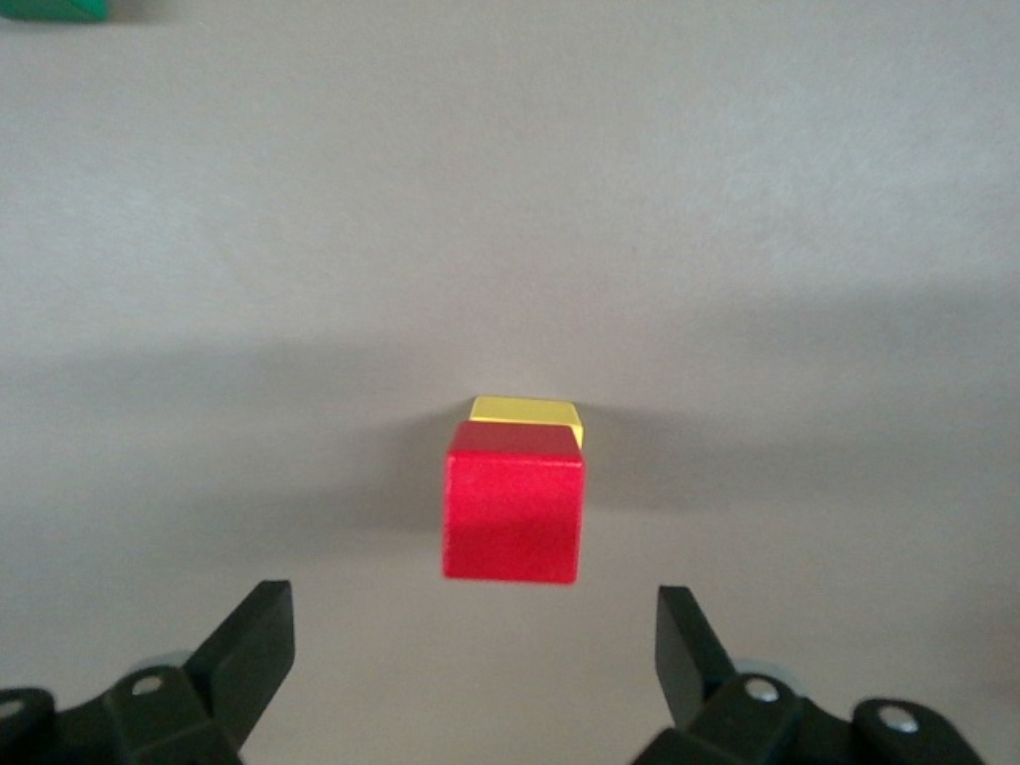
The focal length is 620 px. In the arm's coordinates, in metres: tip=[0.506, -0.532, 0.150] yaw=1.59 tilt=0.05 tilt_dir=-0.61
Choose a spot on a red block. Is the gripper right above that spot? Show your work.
Red block: pixel (515, 477)
Going straight down, the gripper lands at: (491, 540)
Error right in the image ≈ 0.009 m
Error up in the image ≈ 0.024 m
Image right, in the arm's axes = (cos(yaw), sin(yaw)) = (cos(1.59), sin(1.59)) = (-0.019, 1.000)
Image up, in the arm's axes = (-sin(yaw), cos(yaw)) = (-1.000, -0.019)
Move = error right * image right + error up * image up = 0.009 * (-0.019, 1.000) + 0.024 * (-1.000, -0.019) = (-0.024, 0.009) m
New position = tip + move = (0.506, -0.532) + (-0.024, 0.009) = (0.482, -0.523) m
Distance to move = sqrt((-0.024)^2 + 0.009^2) = 0.026 m
Lined up (within 0.02 m)? 0.026 >= 0.02, so no
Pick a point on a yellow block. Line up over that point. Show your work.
Yellow block: pixel (490, 407)
Going straight down, the gripper lands at: (491, 540)
Error right in the image ≈ -0.005 m
Error up in the image ≈ 0.037 m
Image right, in the arm's axes = (cos(yaw), sin(yaw)) = (cos(1.59), sin(1.59)) = (-0.019, 1.000)
Image up, in the arm's axes = (-sin(yaw), cos(yaw)) = (-1.000, -0.019)
Move = error right * image right + error up * image up = -0.005 * (-0.019, 1.000) + 0.037 * (-1.000, -0.019) = (-0.037, -0.006) m
New position = tip + move = (0.506, -0.532) + (-0.037, -0.006) = (0.469, -0.538) m
Distance to move = sqrt((-0.037)^2 + (-0.006)^2) = 0.037 m
Lined up before the move (within 0.02 m)? 0.037 >= 0.02, so no
